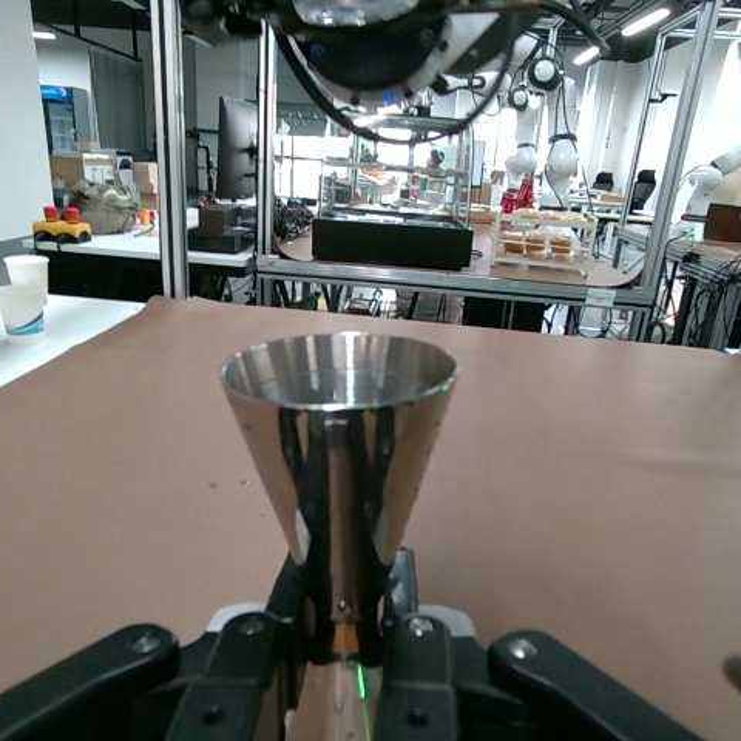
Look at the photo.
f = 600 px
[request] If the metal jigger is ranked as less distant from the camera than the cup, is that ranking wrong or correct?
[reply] Correct.
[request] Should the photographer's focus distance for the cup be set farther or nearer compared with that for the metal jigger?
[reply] Farther.
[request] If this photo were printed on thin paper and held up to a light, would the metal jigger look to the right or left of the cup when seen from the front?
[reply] Right.
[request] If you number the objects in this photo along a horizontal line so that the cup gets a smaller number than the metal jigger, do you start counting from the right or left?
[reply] Left.
